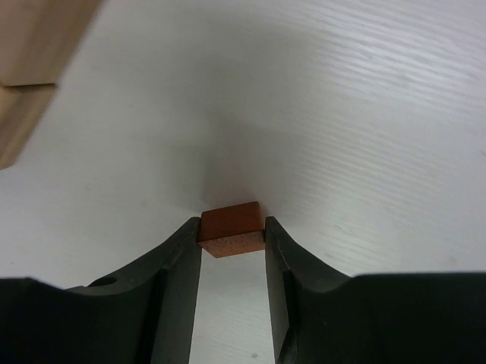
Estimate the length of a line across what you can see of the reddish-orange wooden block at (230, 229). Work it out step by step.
Real size ≈ 2.3 cm
Edge pixels: (226, 207), (235, 254)
Size in pixels = √((235 - 226)² + (254 - 207)²) = 48 px
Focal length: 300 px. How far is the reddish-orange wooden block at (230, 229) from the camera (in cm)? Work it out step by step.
Depth = focal length × real size / size in pixels = 300 × 2.3 / 48 = 14.4 cm
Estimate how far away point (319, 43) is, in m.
0.120
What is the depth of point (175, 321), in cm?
8.9
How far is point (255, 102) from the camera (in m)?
0.133
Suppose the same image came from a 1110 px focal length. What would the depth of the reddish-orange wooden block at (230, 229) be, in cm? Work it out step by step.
Depth = focal length × real size / size in pixels = 1110 × 2.3 / 48 = 53.2 cm
